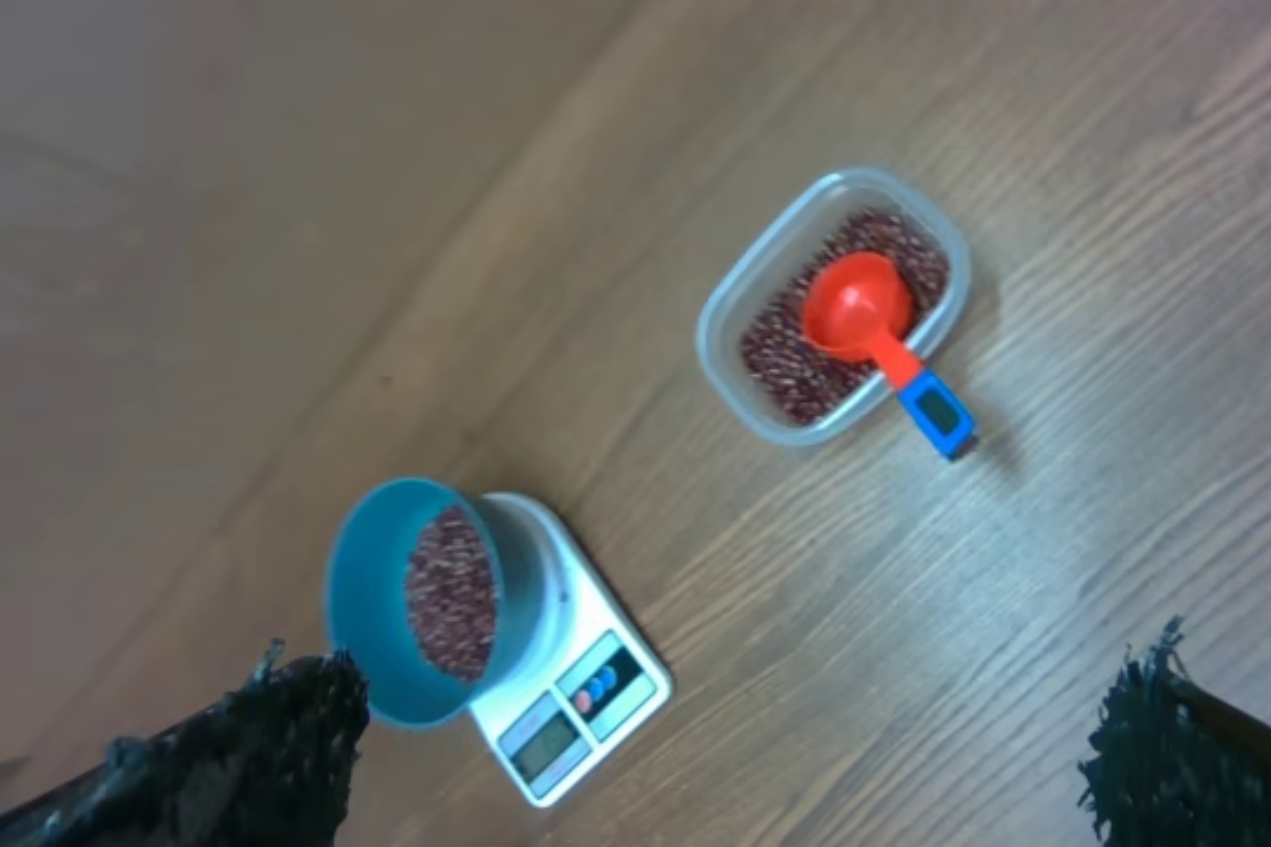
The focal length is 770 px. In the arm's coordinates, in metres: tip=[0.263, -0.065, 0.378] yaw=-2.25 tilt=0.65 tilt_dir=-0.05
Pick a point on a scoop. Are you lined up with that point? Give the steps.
Scoop: pixel (857, 304)
Where the gripper would land if lowered vertically: (1016, 530)
Gap right in the picture ≈ -0.081 m
Gap up in the picture ≈ 0.132 m
Picture right, in the arm's axes = (cos(yaw), sin(yaw)) = (cos(-2.25), sin(-2.25)) = (-0.628, -0.778)
Picture up, in the arm's axes = (-sin(yaw), cos(yaw)) = (0.778, -0.628)
Move = gap right × picture right + gap up × picture up = -0.081 × (-0.628, -0.778) + 0.132 × (0.778, -0.628) = (0.154, -0.020) m
Target = tip + move = (0.263, -0.065) + (0.154, -0.020) = (0.417, -0.085) m
Distance to move = √(0.154² + (-0.020)²) = 0.155 m
Lined up (within 0.02 m)? 0.155 ≥ 0.02, so no
